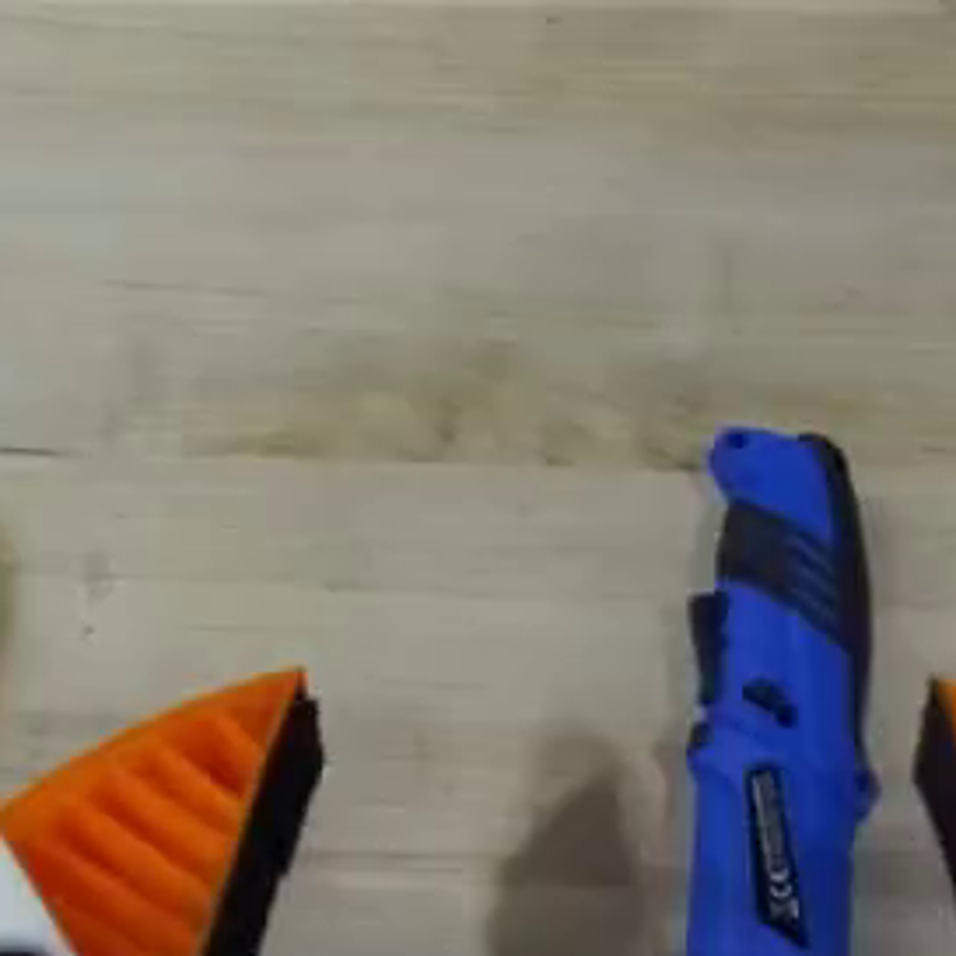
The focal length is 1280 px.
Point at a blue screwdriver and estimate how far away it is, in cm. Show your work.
Location: (779, 618)
Endpoints: (698, 821), (859, 821)
Span in pixels = 859 - 698 = 161 px
Physical span: about 4.7 cm
Depth = focal length * physical span / span in pixels = 1280 * 4.7 / 161 = 37.4 cm
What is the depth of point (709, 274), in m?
0.450
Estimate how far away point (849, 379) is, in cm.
43.8
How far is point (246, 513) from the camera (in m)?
0.438
